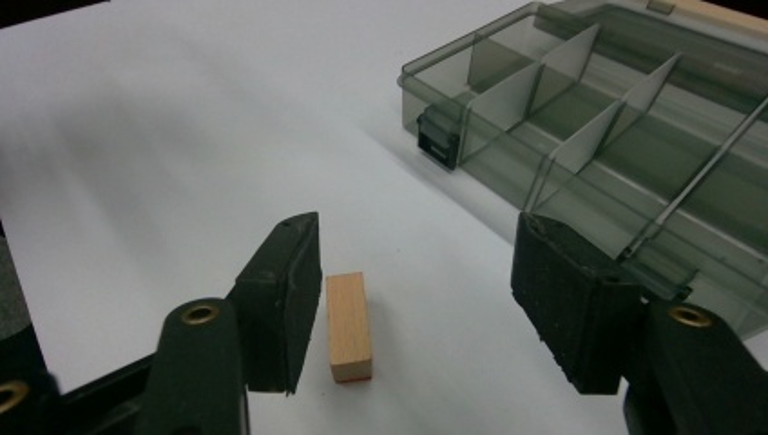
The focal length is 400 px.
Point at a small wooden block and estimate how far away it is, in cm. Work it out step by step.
Pixel: (348, 327)
Edges: (341, 273), (353, 382)
Size in the image = √((353 - 341)² + (382 - 273)²) = 110 px
Real size ≈ 4.1 cm
Depth = focal length × real size / size in the image = 400 × 4.1 / 110 = 14.9 cm
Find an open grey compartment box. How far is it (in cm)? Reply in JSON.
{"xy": [596, 127], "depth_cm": 19.3}
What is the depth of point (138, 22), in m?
0.343
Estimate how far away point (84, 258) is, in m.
0.191
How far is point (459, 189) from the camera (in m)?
0.216
